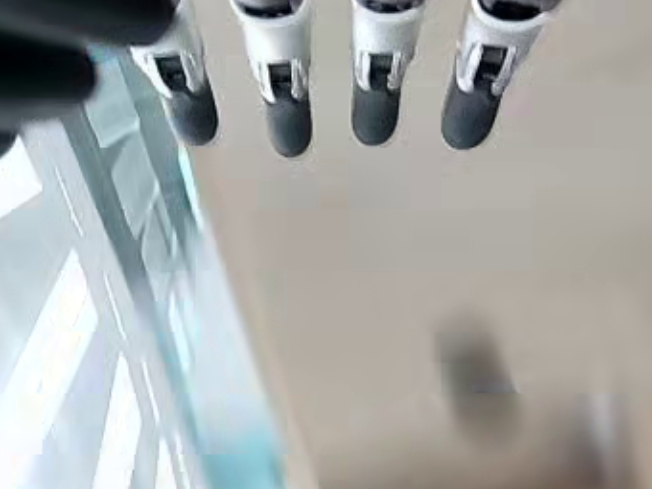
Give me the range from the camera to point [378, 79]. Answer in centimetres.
18.0 cm
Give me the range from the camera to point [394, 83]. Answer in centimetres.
18.5 cm
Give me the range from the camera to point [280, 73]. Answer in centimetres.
17.3 cm
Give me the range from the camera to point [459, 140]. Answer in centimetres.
19.9 cm
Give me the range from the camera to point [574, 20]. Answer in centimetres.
40.3 cm
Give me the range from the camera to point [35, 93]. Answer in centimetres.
7.8 cm
